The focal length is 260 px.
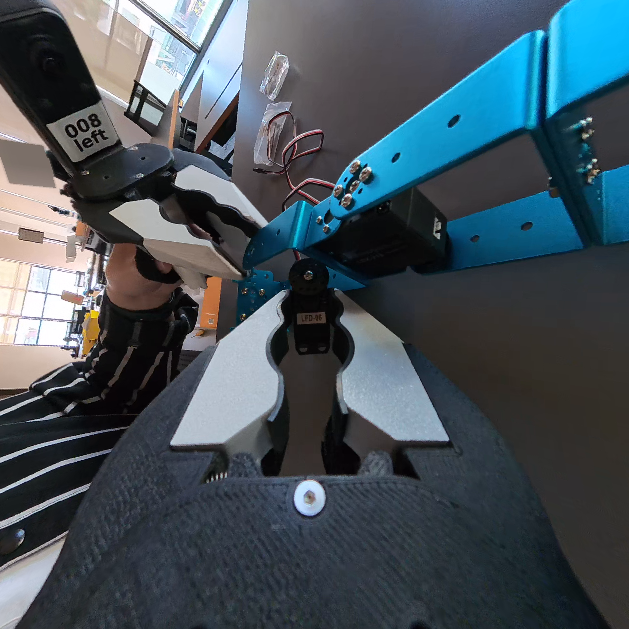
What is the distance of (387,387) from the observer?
0.078 metres

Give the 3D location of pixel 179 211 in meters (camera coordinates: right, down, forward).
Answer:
(-0.105, -0.080, 0.206)

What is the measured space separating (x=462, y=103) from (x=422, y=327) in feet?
0.324

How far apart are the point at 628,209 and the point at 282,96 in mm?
303

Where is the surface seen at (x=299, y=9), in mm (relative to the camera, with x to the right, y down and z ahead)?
(-16, -315, 273)

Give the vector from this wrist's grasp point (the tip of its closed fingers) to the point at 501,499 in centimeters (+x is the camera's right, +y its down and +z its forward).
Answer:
(3.9, 5.1, -10.0)

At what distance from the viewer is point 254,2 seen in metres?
0.364

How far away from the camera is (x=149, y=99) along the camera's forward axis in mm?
2333

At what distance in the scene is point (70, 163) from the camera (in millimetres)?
187

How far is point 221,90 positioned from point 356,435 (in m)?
2.128

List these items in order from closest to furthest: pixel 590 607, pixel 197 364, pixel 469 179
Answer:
pixel 590 607 < pixel 197 364 < pixel 469 179

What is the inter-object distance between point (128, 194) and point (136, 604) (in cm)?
21.4

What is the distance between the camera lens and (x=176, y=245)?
0.511 feet

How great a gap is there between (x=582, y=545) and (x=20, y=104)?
0.333 meters

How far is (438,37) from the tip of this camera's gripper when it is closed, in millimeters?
166

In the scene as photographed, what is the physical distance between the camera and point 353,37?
8.15 inches

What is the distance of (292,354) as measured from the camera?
0.211 metres

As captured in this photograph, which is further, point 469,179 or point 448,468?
point 469,179

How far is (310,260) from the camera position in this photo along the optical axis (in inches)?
5.06

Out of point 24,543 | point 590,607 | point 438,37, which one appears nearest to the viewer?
point 590,607

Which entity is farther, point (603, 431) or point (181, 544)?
point (603, 431)

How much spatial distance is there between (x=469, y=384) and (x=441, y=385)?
5.3 cm

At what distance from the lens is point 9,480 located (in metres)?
0.217

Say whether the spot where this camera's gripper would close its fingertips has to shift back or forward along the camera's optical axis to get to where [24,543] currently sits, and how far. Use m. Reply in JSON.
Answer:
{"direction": "forward", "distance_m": 0.041}

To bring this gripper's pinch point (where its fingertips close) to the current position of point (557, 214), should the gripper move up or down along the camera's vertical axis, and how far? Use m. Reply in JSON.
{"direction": "up", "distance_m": 0.024}

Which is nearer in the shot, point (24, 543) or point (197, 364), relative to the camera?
point (197, 364)

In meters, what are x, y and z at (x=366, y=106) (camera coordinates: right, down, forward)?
(0.037, -0.149, 0.189)
